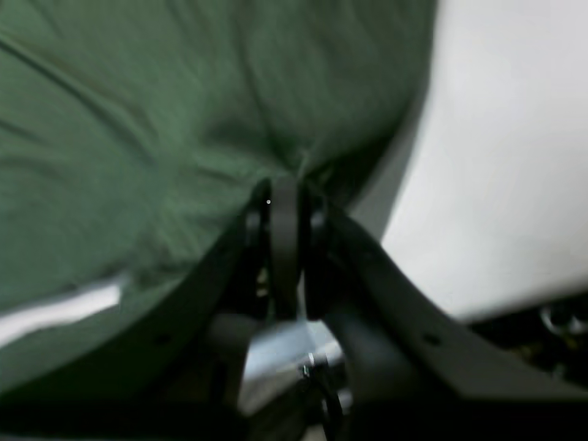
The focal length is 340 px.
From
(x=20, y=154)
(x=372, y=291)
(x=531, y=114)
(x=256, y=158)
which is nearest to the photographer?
(x=372, y=291)

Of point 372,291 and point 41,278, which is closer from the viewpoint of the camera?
point 372,291

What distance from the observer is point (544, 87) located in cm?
15.9

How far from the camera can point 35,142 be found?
310 millimetres

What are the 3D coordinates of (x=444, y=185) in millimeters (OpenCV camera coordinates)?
(79, -18, 171)

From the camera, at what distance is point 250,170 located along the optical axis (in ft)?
0.719

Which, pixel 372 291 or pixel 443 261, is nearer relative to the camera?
pixel 372 291

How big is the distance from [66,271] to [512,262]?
301mm

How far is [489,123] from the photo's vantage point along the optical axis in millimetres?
167

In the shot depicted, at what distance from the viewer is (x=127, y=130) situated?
0.270 m

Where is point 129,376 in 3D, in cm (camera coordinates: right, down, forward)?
(-2.4, 2.3, 5.0)

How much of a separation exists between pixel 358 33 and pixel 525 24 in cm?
9.2

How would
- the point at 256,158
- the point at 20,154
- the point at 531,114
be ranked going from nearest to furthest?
1. the point at 531,114
2. the point at 256,158
3. the point at 20,154

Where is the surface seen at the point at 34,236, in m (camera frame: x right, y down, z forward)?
(-0.211, 0.013, 0.287)

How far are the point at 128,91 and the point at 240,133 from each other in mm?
118

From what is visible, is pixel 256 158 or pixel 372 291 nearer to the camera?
pixel 372 291

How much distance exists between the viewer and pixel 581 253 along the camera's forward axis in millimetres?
142

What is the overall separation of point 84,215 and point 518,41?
1.018ft

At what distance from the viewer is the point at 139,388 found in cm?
4.8

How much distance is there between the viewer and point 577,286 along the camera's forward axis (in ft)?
0.464

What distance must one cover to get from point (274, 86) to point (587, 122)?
0.175 metres

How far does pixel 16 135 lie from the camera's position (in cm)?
32.1

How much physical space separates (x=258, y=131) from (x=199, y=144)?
0.146 ft
